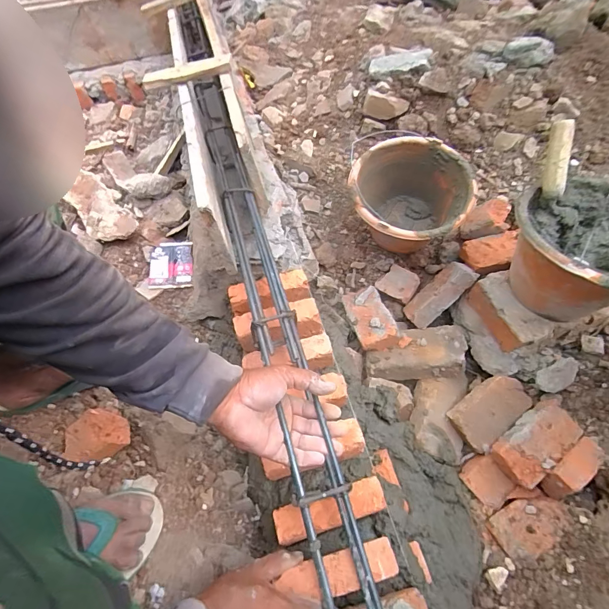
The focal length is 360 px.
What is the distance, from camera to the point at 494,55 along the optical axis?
93.3 centimetres

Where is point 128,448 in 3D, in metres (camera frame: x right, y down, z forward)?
(-0.274, 0.224, 0.562)

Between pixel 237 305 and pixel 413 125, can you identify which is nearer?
pixel 237 305

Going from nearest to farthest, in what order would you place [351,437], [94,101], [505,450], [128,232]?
[351,437], [505,450], [128,232], [94,101]

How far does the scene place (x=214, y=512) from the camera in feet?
1.847

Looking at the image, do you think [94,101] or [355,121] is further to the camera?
[94,101]

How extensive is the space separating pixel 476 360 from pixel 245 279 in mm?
537

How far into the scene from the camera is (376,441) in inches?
25.54

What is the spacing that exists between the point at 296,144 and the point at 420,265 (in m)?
0.460

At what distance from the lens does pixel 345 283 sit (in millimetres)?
912

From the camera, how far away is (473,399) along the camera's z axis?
71.6 centimetres

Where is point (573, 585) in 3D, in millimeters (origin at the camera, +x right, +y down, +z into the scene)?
(414, 433, 558)

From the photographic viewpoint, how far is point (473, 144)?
3.023ft

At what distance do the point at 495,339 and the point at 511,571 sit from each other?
1.319ft

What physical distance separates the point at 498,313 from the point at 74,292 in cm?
70.8

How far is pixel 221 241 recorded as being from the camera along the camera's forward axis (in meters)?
0.604

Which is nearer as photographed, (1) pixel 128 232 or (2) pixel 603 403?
(2) pixel 603 403

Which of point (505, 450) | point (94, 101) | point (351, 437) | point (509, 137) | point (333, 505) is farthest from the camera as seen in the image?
point (94, 101)

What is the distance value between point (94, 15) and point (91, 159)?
1.723ft

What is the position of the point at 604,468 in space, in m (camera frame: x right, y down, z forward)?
(0.518, 0.284, 0.626)

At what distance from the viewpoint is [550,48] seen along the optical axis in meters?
0.910

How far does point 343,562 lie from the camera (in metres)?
0.453

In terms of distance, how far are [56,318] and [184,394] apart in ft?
0.443
